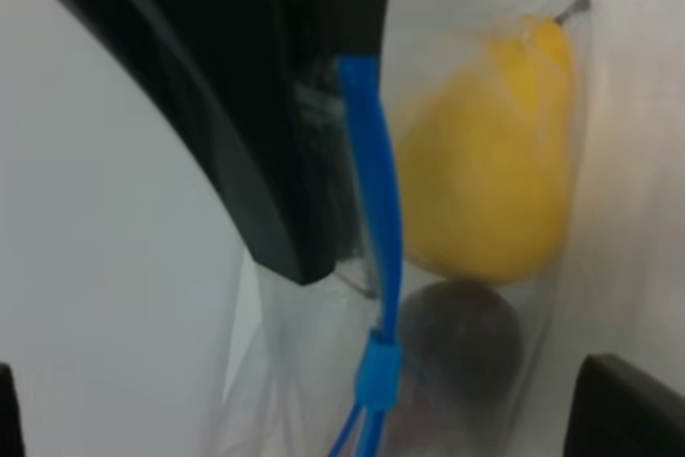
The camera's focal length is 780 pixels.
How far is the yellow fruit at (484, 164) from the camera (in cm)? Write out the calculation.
Real size: about 7.1 cm
Edges: (483, 280), (487, 36)
Apparent size = sqrt((487 - 483)^2 + (280 - 36)^2) = 244 px
Depth = focal length * real size / apparent size = 780 * 7.1 / 244 = 22.7 cm
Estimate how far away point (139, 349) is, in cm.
46.3
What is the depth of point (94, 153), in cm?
44.4
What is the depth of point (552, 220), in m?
0.226
